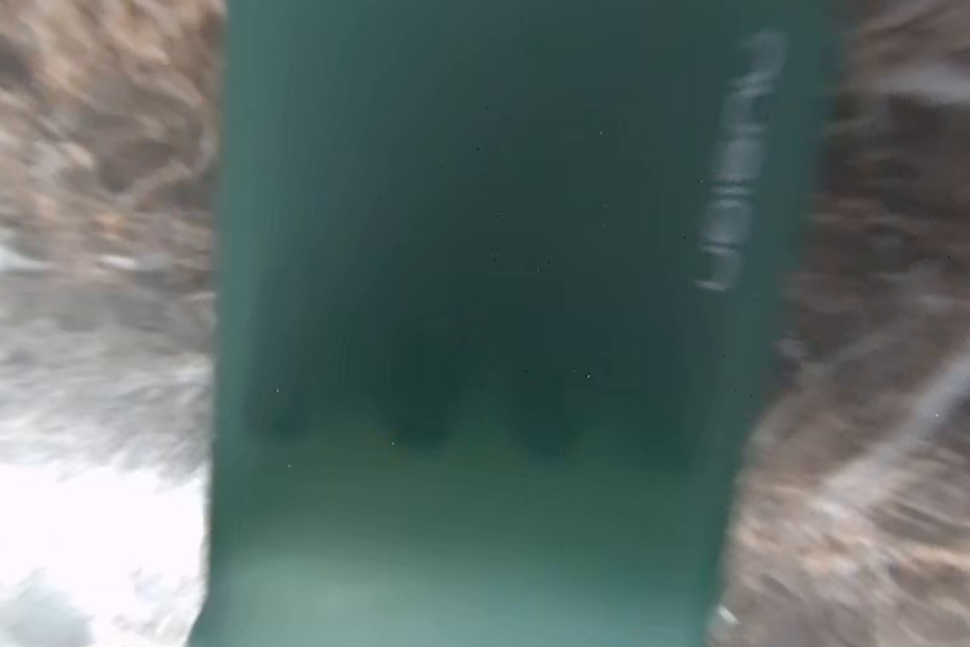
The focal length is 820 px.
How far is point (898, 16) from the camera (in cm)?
11.9
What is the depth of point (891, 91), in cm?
12.2
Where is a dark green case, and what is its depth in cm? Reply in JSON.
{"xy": [524, 108], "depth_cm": 9.7}
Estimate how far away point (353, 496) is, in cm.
10.9
